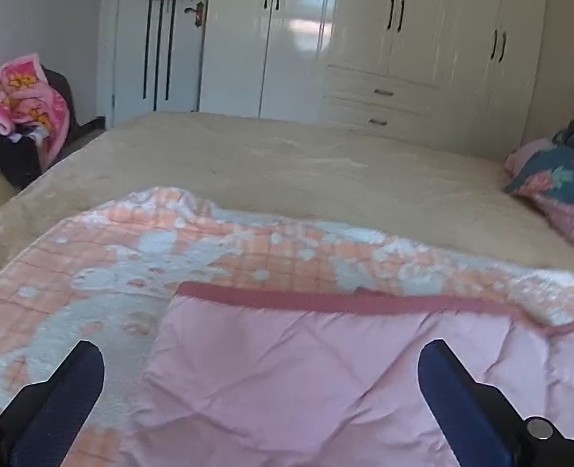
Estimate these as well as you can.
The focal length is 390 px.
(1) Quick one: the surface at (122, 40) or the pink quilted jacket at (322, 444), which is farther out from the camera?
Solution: surface at (122, 40)
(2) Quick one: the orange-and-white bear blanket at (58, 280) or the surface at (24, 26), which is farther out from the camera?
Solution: surface at (24, 26)
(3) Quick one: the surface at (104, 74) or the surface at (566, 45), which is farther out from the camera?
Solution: surface at (104, 74)
